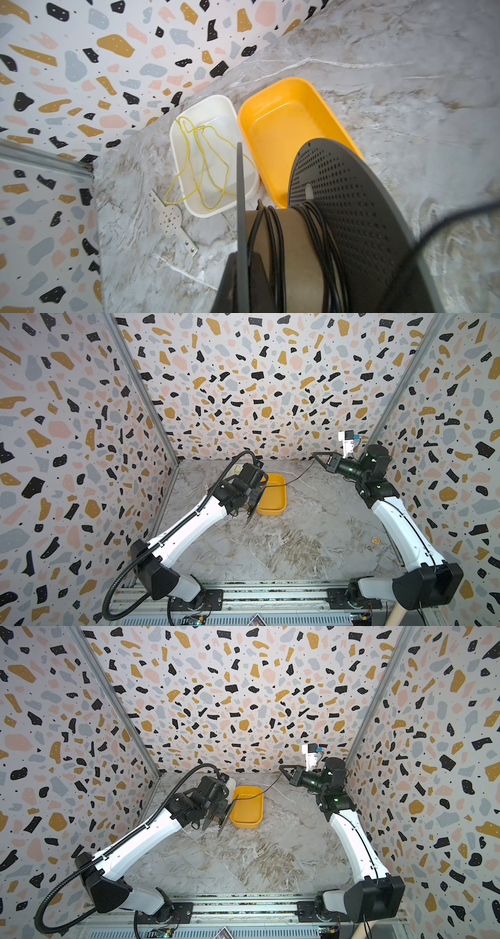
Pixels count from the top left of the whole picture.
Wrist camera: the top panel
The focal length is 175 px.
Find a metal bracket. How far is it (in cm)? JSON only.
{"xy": [173, 219], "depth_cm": 41.4}
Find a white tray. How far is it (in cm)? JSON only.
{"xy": [216, 108], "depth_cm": 43.8}
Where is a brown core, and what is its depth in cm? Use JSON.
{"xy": [294, 244], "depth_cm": 11.6}
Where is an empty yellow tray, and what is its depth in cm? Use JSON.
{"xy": [284, 130], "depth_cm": 39.7}
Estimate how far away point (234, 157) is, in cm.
41.7
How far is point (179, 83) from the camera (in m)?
0.50
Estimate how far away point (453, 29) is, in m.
0.36
